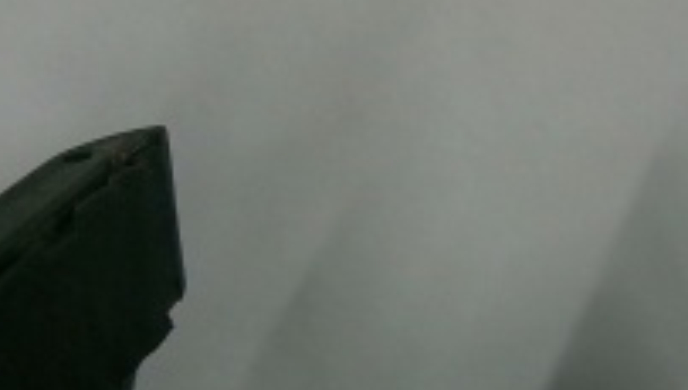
Give me the depth of pixel column 554, row 123. Answer in a sentence.
Its depth is about 14.2 centimeters.
Say which is nearer to the lens: pixel column 120, row 364 or pixel column 367, row 266. Tell me briefly.
Pixel column 120, row 364, it seems.
Distance of pixel column 215, row 361 from the lens? Answer in a sentence.
It's roughly 12.7 centimeters from the lens.
distance from camera to pixel column 76, row 106? Answer in a sentence.
It's about 14.1 centimeters away.
Give an estimate of the distance between pixel column 120, row 364 and pixel column 554, row 123. Answer in a sentence.
They're about 9.2 centimeters apart.
